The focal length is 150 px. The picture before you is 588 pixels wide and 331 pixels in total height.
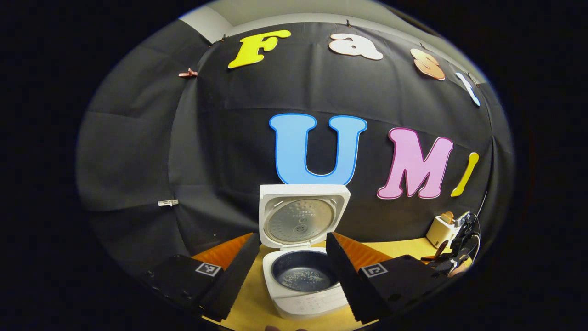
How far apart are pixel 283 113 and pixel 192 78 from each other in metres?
0.60

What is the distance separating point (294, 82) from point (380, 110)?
1.043ft

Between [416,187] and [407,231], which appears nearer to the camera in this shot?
[416,187]

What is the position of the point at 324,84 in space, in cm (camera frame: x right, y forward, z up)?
(10.9, 42.1, 32.8)

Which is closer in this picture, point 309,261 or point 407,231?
point 309,261

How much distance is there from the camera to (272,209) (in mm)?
322

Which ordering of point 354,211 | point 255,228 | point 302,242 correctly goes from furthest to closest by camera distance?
1. point 255,228
2. point 354,211
3. point 302,242

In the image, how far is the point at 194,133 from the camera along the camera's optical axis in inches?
21.73

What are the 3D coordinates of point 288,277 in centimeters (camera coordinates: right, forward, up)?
(-1.7, 34.4, -39.2)

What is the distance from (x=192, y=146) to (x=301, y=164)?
508 mm

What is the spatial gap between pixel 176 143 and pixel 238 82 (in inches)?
16.67

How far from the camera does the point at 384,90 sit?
37.5 cm

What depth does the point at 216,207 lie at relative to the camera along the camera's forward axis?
25.01 inches

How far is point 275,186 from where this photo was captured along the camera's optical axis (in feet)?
1.07

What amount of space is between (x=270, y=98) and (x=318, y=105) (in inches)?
6.90

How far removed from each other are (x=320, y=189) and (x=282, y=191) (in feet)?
0.31

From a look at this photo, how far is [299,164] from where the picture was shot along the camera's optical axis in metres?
0.50

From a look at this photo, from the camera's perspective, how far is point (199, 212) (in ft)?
1.94

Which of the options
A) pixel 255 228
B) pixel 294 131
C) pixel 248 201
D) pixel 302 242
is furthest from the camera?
pixel 255 228

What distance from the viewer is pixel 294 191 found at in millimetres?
321

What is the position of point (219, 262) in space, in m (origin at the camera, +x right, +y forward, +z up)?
(-0.054, 0.076, -0.078)

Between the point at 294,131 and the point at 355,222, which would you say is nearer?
the point at 294,131

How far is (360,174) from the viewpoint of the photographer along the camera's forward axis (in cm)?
47.0
